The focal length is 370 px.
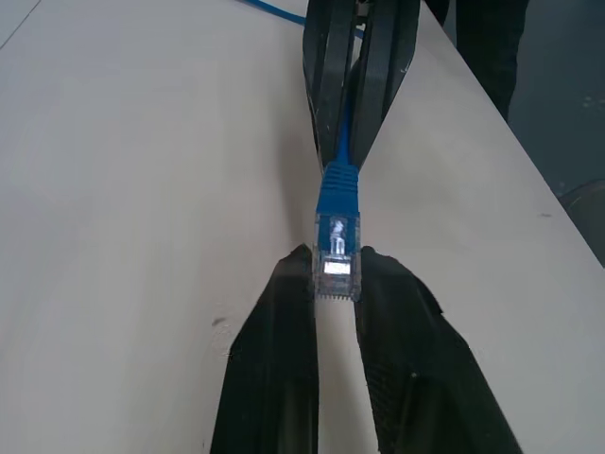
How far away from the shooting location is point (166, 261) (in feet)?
0.59

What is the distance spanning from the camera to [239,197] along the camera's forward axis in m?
0.20

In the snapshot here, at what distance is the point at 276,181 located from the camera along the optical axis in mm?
205

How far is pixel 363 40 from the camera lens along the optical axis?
0.11 metres

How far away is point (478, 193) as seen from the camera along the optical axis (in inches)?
7.53

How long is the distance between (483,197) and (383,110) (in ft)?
0.36

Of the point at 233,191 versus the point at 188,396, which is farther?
the point at 233,191

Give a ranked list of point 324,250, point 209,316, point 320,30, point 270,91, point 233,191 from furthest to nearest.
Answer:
point 270,91 → point 233,191 → point 209,316 → point 320,30 → point 324,250

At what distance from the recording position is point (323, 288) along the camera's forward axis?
82 millimetres

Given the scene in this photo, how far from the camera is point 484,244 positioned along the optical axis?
17.3cm

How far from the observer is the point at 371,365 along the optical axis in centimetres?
7.6

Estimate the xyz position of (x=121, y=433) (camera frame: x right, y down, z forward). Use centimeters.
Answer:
(-6.7, 7.6, 13.6)

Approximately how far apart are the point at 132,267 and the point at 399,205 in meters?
0.13

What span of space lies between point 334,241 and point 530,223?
0.444 ft

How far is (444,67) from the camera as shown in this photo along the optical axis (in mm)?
258

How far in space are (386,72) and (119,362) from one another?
0.484ft

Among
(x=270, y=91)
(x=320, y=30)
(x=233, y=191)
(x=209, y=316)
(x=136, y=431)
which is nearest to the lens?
(x=320, y=30)

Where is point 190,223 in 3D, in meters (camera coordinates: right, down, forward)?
(-0.058, -0.003, 0.192)

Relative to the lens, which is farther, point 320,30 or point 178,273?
point 178,273

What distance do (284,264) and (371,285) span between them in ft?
0.07

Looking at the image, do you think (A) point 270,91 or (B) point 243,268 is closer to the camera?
(B) point 243,268

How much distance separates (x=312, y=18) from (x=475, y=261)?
0.12 meters

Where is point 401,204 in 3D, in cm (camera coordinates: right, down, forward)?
(5.0, -1.2, 18.9)
